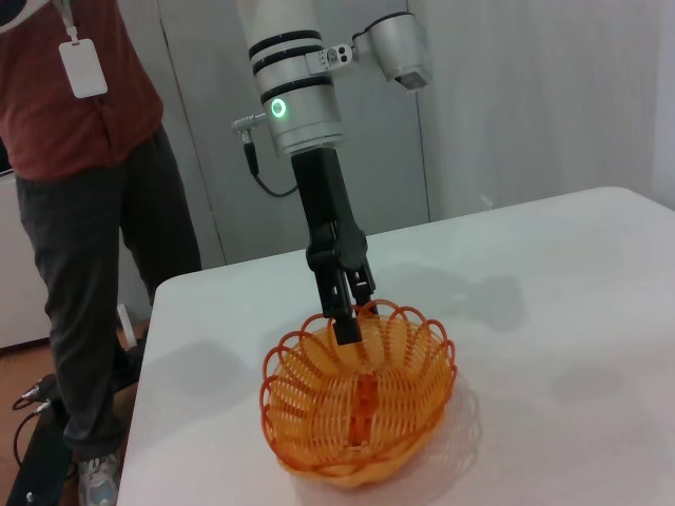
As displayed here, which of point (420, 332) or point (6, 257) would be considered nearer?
point (420, 332)

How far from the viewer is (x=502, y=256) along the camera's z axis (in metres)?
0.687

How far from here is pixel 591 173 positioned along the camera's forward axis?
1.231 meters

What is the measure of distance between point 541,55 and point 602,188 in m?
0.586

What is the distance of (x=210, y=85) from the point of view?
6.544 ft

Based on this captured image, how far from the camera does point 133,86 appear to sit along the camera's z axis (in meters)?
1.216

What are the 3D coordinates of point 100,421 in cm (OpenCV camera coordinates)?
(-56.6, 38.5, 149.8)

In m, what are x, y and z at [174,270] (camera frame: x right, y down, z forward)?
(-0.393, 0.034, 1.480)

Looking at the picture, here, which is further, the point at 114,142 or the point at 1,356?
the point at 1,356

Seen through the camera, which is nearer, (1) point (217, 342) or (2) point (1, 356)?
(1) point (217, 342)

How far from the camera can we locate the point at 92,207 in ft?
3.992

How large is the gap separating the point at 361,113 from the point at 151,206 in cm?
100.5

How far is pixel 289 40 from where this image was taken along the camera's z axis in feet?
1.402

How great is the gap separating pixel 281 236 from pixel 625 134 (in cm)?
135.7

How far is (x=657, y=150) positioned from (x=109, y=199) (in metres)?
0.951

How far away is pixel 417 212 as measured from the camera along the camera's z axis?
2389 millimetres

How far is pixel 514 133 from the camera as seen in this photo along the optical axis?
152.7cm

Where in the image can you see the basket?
(359, 405)
